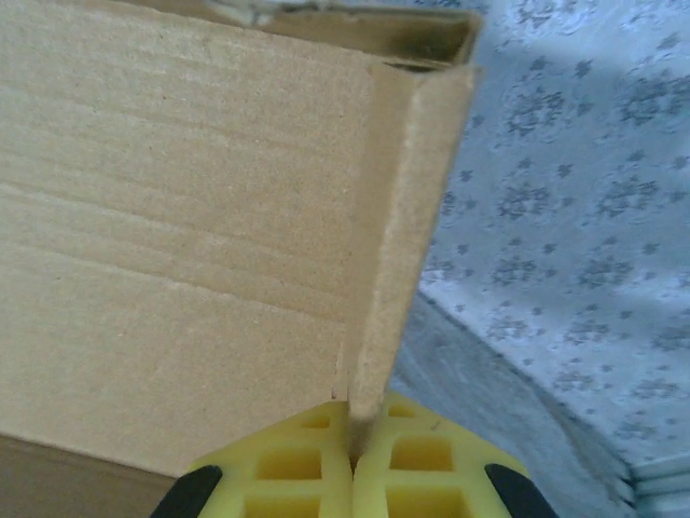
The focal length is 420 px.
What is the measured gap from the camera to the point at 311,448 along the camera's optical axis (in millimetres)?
71

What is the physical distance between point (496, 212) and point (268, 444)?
1.309ft

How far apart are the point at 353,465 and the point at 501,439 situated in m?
0.449

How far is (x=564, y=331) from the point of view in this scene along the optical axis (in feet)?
1.594

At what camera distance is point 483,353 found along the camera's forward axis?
515mm

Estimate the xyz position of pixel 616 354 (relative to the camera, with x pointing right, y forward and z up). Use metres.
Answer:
(0.311, 0.481, -0.109)

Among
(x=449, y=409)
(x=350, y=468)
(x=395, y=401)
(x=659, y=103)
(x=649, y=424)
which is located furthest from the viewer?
(x=649, y=424)

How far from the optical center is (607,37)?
1.035 feet

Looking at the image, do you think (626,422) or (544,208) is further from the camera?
(626,422)

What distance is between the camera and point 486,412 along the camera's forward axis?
459mm

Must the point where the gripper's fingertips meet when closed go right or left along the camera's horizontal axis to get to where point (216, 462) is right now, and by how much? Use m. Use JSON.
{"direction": "left", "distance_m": 0.021}

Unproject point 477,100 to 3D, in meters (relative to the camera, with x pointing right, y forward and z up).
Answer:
(0.115, 0.369, 0.140)

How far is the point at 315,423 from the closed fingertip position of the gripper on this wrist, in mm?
17

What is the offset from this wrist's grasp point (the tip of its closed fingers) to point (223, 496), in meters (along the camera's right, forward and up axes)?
(-0.018, -0.037, 0.003)

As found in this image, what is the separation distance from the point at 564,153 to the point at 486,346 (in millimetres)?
255

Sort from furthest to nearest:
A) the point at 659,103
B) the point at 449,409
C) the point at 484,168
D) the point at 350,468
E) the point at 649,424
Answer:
1. the point at 649,424
2. the point at 449,409
3. the point at 484,168
4. the point at 659,103
5. the point at 350,468

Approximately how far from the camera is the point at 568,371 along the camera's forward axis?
0.518 metres

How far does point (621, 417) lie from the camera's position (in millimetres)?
535

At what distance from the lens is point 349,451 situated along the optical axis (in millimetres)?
67

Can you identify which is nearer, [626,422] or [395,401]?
[395,401]

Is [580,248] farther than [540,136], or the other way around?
[580,248]

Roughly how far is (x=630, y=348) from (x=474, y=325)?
0.557 ft

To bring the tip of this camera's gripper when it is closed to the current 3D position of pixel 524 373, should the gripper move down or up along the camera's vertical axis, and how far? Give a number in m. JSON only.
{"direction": "down", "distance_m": 0.112}

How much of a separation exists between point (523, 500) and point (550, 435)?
526 millimetres

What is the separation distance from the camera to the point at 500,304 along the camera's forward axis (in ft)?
1.614

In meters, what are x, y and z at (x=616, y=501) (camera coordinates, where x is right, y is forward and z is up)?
(0.323, 0.499, -0.289)

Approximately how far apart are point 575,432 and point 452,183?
36.3cm
